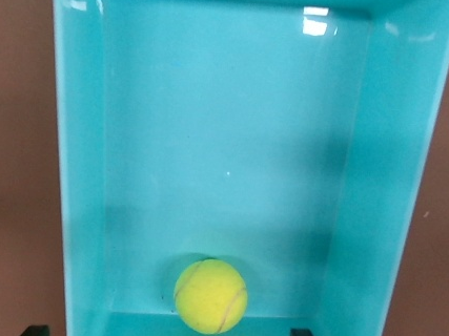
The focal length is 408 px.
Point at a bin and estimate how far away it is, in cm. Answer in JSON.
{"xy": [77, 167], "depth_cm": 28.4}
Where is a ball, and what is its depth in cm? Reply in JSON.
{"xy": [211, 296], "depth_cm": 34.2}
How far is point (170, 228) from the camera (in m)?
0.37
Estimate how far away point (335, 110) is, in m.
0.34
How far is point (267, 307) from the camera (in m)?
0.40
